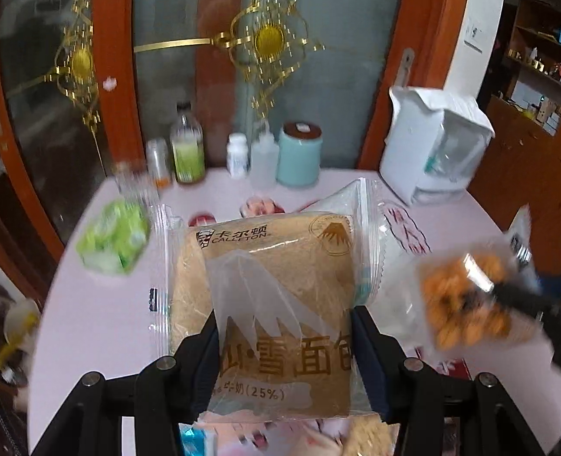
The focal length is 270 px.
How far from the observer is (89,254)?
0.365 meters

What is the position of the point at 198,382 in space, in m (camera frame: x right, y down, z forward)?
(-0.026, 0.048, 0.070)

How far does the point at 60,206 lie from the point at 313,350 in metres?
0.939

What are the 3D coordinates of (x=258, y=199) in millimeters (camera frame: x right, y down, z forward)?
(-48, -62, 577)

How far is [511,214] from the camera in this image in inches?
58.55

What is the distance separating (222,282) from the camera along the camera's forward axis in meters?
0.108

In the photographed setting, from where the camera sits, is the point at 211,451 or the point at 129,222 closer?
the point at 211,451

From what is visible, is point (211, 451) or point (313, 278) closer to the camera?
point (313, 278)

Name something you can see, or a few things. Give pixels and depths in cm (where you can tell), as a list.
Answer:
- white box (431, 146): 49.3 cm
- small white pill bottle (238, 155): 58.1 cm
- pale blue canister (300, 153): 56.1 cm
- wrapped bread loaf (270, 281)
- green packet (114, 237): 40.3 cm
- translucent squeeze bottle (264, 159): 55.8 cm

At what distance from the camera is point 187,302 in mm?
135

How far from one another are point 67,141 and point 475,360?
106.5cm

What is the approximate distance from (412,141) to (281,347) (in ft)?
1.916

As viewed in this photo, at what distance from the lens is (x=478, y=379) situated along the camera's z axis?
5.7 cm

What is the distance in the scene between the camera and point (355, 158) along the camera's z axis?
2.448 feet

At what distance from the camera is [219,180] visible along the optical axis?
617mm

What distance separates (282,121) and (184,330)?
59.7cm

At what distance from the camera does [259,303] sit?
0.347 feet

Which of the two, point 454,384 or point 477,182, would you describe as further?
point 477,182
